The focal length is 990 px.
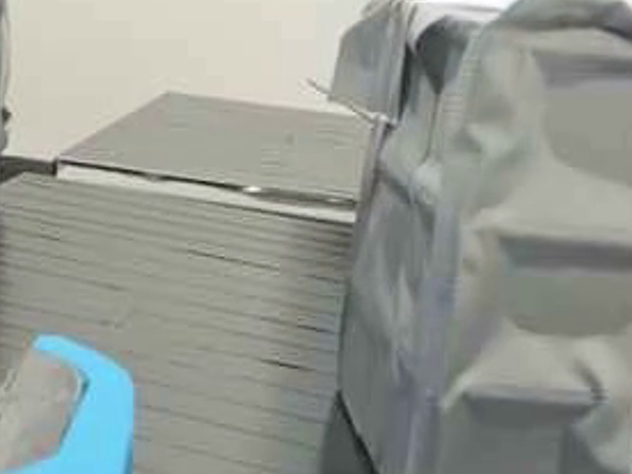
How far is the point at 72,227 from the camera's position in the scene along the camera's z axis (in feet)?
1.346

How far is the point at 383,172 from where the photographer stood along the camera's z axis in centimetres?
25.8

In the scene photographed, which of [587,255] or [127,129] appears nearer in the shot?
[587,255]

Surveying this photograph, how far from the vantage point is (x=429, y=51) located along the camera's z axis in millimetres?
224

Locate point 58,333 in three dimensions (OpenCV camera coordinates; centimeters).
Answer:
(-8.2, 3.1, 31.0)

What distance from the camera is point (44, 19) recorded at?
107.7 cm

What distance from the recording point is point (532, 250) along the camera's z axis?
21.0 centimetres

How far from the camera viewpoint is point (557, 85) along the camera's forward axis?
0.656 ft

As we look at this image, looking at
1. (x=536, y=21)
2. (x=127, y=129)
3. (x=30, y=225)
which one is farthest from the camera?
(x=127, y=129)

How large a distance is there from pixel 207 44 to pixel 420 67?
2.792ft

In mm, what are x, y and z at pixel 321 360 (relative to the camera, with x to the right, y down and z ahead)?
(2, 39, 315)

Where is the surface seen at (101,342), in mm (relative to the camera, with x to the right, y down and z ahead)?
(-67, 33, 307)

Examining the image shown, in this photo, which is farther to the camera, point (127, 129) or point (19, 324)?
point (127, 129)

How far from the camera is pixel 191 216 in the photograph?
1.475ft

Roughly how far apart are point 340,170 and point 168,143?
0.354 ft

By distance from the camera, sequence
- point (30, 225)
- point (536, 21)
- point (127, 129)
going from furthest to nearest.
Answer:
point (127, 129), point (30, 225), point (536, 21)

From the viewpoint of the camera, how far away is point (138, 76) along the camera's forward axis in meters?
1.077

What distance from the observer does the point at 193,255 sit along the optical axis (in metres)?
0.398

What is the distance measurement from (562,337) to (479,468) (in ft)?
0.112

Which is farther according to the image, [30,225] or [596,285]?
[30,225]

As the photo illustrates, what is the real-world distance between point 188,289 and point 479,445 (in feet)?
0.535

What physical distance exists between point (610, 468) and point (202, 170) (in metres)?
0.346

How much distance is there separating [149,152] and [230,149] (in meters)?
0.053
